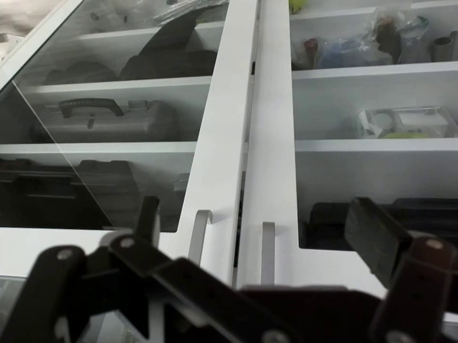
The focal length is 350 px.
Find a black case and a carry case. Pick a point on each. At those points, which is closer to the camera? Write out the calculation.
Black case: at (47, 197), depth ≈ 66.6 cm
Carry case: at (98, 123), depth ≈ 75.4 cm
Depths: 66.6 < 75.4
Answer: black case
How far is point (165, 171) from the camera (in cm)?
62.7
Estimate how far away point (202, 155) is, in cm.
47.2
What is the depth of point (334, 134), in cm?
74.9
